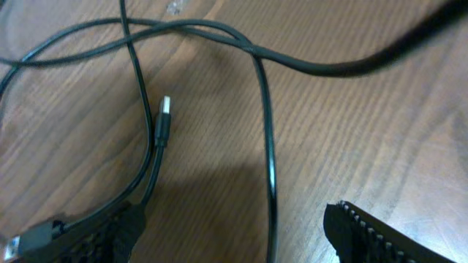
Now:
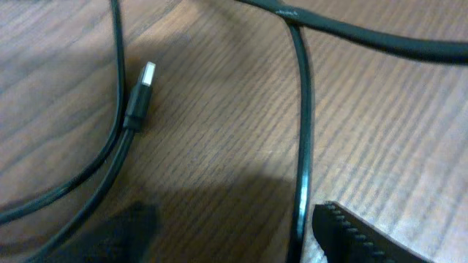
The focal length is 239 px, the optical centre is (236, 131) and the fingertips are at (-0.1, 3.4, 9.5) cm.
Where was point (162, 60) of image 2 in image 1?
[174, 90]
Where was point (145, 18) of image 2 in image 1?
[157, 61]
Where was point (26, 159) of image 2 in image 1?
[93, 179]
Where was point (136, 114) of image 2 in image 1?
[162, 135]
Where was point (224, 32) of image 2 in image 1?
[214, 64]
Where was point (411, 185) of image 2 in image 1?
[372, 157]
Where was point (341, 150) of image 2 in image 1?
[316, 139]
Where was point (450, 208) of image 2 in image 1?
[404, 170]
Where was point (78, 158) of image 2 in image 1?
[127, 173]
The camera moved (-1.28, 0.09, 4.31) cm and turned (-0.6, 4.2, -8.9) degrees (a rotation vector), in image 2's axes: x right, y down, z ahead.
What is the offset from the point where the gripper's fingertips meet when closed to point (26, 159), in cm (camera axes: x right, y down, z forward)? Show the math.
Match in image 1: (93, 179)
Lens distortion: small
Corrected for the turn = (93, 179) rotated by (0.6, -4.2, 8.9) degrees = (62, 154)
Parallax in x = 62 - 26 = 36 px
Pixels from centre = 62 - 236 = -174 px
Depth = (focal length × move right - pixels from centre × move ahead) / parallax = (239 × (-1.28) - (-174) × 4.31) / 36 = (-305.92 - (-749.94)) / 36 = 444.02 / 36 = 12.3 cm
Right of the camera ≈ -11.0 cm
Down from the camera ≈ 1.5 cm
From the fingertips = (right, down, depth) - fingertips = (-11.0, 1.5, 12.3) - (-0.1, 3.4, 9.5) = (-10.9, -1.9, 2.8) cm
Between the fingers? no
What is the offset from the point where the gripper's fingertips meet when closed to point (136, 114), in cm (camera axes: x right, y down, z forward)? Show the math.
Match in image 1: (162, 135)
Lens distortion: small
Corrected for the turn = (162, 135) rotated by (0.6, -4.2, 8.9) degrees = (143, 119)
Parallax in x = 143 - 136 = 7 px, too small to triangulate
Depth ≈ 12.0 cm
Right of the camera = (x - centre x) × depth / focal length = (136 - 236) × 12.0 / 239 = -5.0 cm
Down from the camera = (y - centre y) × depth / focal length = (114 - 131) × 12.0 / 239 = -0.9 cm
From the fingertips = (right, down, depth) - fingertips = (-5.0, -0.9, 12.0) - (-0.1, 3.4, 9.5) = (-4.9, -4.3, 2.5) cm
Between the fingers? no
